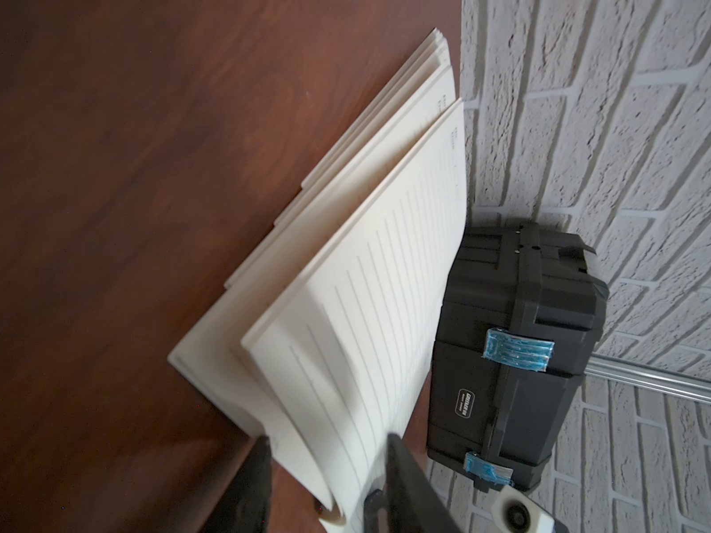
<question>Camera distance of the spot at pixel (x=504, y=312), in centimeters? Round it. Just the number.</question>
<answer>38</answer>
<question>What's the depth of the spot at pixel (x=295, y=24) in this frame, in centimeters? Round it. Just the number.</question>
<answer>9</answer>
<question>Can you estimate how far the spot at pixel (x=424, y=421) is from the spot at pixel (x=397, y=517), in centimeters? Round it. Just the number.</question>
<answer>47</answer>
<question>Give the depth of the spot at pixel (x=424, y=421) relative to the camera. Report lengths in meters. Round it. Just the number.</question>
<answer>0.50</answer>
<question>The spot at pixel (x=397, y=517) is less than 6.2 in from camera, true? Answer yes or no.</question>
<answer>Yes.</answer>
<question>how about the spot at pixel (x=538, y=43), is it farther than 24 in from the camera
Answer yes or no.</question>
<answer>No.</answer>
